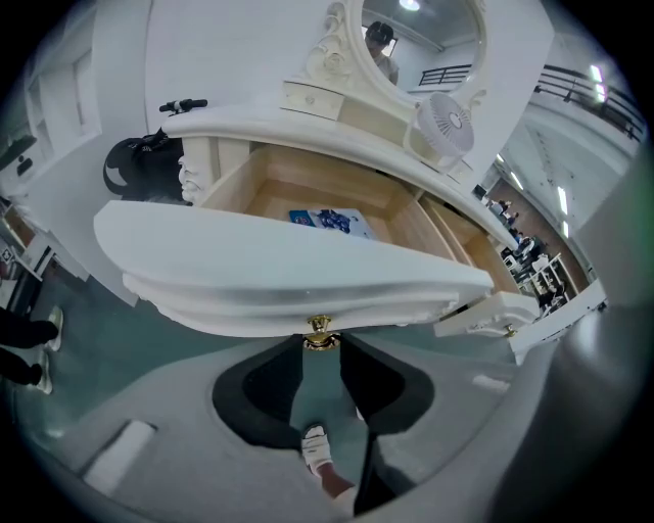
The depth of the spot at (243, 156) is 19.8 cm.
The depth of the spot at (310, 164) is 26.5 cm.
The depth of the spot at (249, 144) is 18.9 cm.
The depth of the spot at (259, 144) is 21.0 cm.
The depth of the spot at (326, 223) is 25.7 cm.
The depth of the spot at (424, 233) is 23.4 cm.
